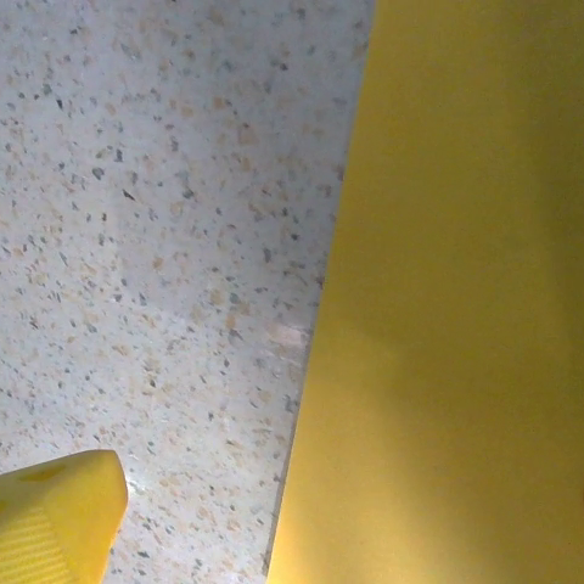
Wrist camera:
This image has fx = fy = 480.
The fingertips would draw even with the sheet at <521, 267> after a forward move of 1.2cm.
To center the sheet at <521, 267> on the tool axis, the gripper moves 3.0cm to the right and 3.9cm up.
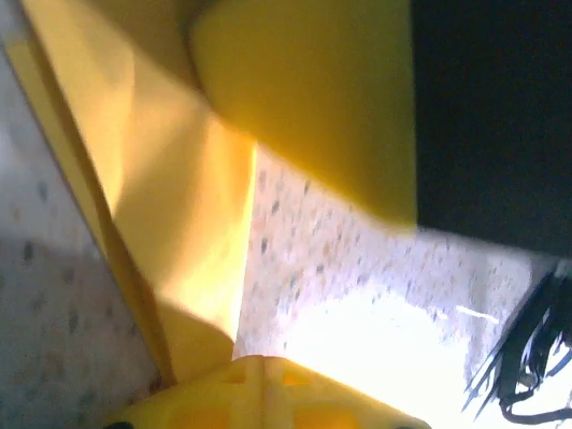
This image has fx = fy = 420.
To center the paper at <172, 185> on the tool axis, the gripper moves 1.5cm to the left and 4.8cm up.
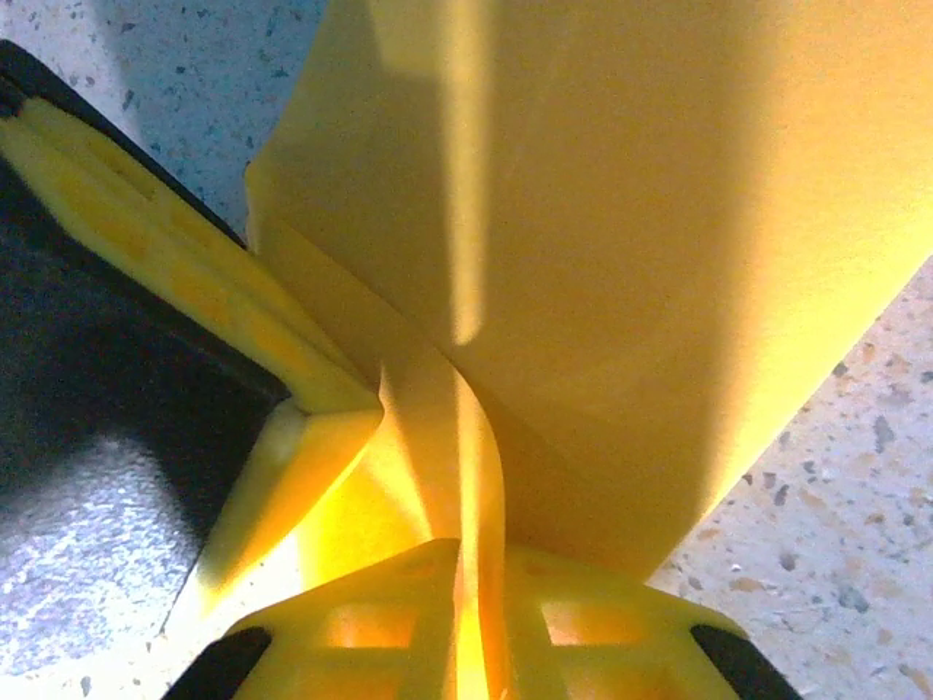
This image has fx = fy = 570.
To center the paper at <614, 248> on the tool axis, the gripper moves 2.0cm to the right and 4.9cm up.
